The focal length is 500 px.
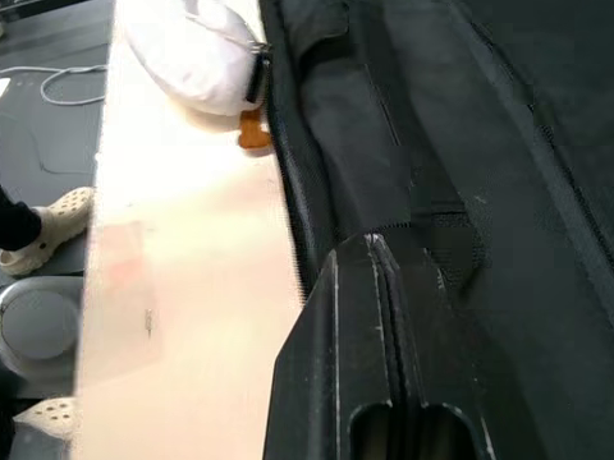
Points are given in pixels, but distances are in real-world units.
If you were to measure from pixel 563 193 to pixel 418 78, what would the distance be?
0.259 feet

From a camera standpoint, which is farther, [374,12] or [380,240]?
[374,12]

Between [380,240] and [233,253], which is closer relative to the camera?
[380,240]

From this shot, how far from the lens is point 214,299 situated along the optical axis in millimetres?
217

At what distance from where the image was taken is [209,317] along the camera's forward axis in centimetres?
21.3

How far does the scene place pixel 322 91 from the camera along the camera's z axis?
0.221 m

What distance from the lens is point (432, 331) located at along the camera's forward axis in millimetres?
66

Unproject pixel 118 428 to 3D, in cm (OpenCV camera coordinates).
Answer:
(-7.0, 7.4, 19.5)

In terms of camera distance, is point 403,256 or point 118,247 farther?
point 118,247

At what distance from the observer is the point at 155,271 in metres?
0.228

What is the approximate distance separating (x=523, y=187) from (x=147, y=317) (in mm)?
157

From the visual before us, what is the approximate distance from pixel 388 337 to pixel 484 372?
0.041 feet

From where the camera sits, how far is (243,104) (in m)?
0.258

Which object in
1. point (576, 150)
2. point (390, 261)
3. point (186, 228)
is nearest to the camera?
point (390, 261)

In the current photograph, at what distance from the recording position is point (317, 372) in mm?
63

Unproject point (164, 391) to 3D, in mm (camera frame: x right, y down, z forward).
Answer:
(-54, 62, 200)

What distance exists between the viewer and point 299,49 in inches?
9.49

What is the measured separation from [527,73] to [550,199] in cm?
6.4

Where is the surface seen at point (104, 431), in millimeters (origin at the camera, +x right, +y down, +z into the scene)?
(-75, 75, 195)

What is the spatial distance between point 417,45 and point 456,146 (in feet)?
0.221

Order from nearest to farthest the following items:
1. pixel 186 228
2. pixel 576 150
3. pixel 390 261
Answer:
1. pixel 390 261
2. pixel 576 150
3. pixel 186 228

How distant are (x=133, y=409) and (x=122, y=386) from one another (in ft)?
0.036

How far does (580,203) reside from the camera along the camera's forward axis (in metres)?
0.161
